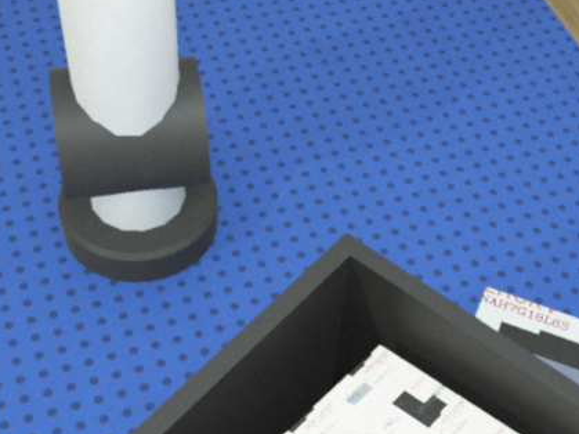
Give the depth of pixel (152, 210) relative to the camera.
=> The depth is 767 millimetres.
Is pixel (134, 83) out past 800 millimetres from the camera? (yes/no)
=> no
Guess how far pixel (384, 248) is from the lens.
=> It's roughly 823 millimetres from the lens.
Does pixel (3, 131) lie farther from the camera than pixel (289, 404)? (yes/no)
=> yes
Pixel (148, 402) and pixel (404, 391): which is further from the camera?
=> Pixel (148, 402) is the farther one.
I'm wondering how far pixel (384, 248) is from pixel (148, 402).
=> Best guess: 231 millimetres.
